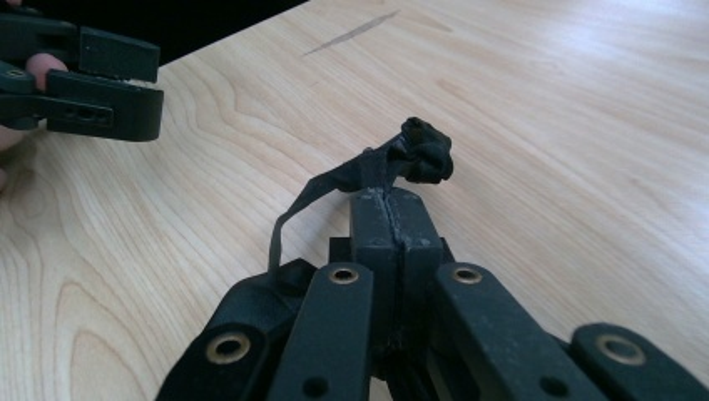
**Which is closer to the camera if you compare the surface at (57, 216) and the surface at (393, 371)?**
surface at (393, 371)

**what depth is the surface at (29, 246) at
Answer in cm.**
17.5

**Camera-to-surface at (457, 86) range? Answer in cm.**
22.1

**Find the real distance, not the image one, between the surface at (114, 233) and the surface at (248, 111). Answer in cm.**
10.1

